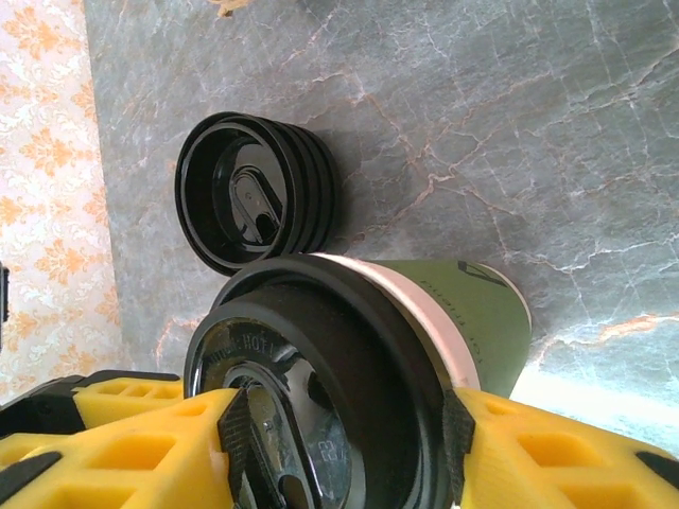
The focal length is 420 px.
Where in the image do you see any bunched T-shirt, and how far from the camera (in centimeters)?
Not visible
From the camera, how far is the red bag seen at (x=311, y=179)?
No red bag in view
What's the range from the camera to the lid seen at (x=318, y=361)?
9.7 cm
